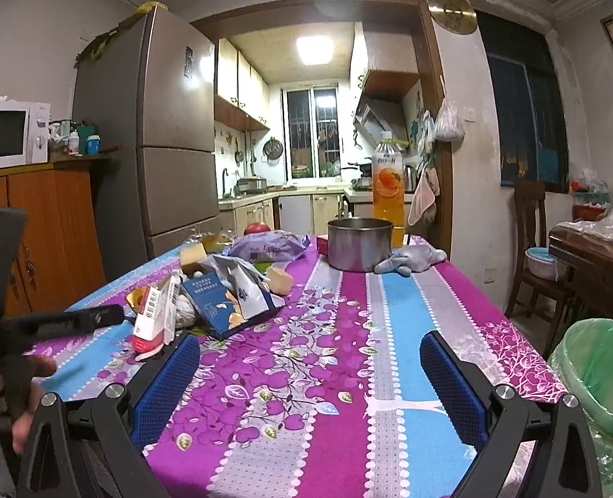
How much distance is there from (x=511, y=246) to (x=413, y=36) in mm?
1559

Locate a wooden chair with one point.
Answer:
(532, 236)

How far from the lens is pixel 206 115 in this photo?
4.036 ft

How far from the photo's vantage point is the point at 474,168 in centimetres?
131.6

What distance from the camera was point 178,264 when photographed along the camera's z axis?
642 millimetres

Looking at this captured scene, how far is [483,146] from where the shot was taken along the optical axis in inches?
50.30

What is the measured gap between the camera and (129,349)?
282 mm

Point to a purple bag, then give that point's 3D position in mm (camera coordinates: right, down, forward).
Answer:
[270,247], at (-79, -3, 606)

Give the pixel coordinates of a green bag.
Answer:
[612, 397]

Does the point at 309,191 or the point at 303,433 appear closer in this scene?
the point at 303,433

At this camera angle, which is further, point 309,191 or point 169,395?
point 309,191

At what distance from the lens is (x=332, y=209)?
3153mm

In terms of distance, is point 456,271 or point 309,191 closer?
point 456,271

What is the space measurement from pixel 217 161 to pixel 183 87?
1794mm

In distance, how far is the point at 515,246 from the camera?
54.23 inches

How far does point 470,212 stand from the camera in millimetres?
1379

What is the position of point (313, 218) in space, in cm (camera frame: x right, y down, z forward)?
(8.4, -36.4, 321.2)

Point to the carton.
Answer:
(153,321)

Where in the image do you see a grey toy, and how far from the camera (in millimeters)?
(413, 258), 495 millimeters

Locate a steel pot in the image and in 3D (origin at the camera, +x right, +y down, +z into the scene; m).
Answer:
[359, 243], at (0.100, -0.011, 0.508)

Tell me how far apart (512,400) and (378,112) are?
2.473m

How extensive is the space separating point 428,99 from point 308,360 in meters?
1.702

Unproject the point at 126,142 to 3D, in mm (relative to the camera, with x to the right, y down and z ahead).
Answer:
(-708, -422, 840)
